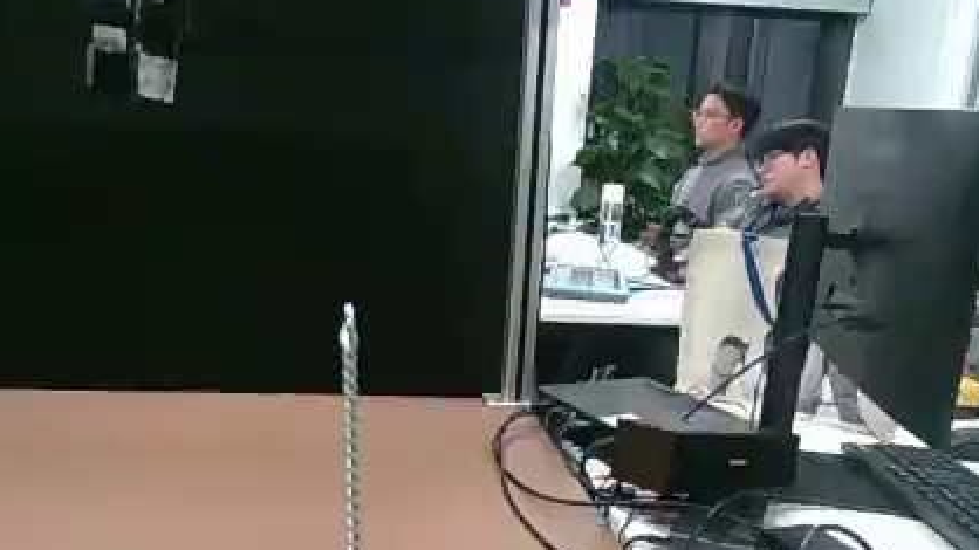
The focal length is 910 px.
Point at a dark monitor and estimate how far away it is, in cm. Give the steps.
Location: (914, 174)
Edge pixels: (869, 397), (926, 110)
Size in the image = sqrt((926 - 869)**2 + (397 - 110)**2) = 293 px
Actual size ~ 31.0 cm
Depth = focal length * actual size / size in the image = 910 * 31.0 / 293 = 96.3 cm
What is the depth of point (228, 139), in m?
1.240
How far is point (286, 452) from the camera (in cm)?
111.1
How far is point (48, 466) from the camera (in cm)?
103.5
